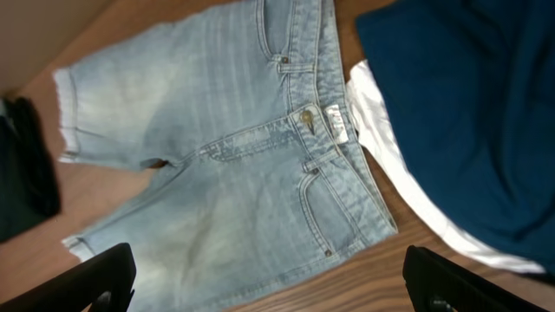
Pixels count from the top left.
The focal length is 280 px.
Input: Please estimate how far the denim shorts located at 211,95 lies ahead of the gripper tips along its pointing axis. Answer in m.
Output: 0.372
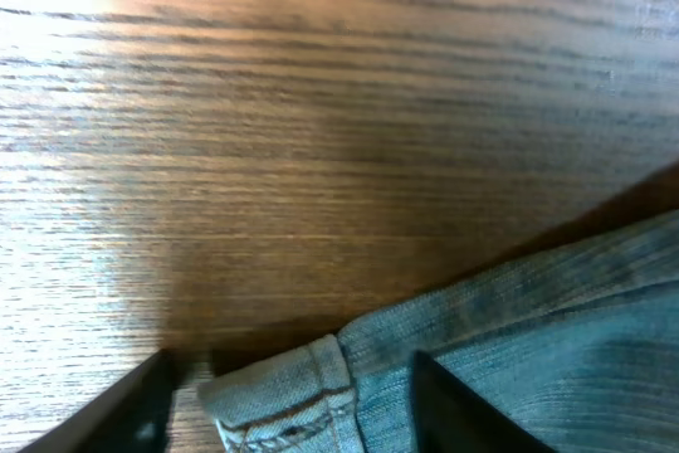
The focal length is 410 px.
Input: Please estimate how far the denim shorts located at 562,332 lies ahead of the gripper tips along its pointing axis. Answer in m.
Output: 0.007
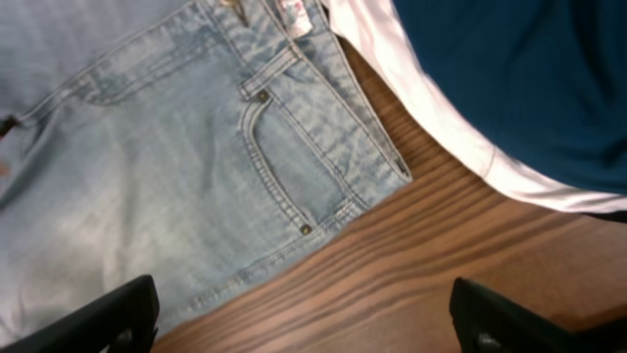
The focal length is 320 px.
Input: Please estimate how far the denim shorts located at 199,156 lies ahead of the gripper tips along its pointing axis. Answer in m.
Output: 0.185
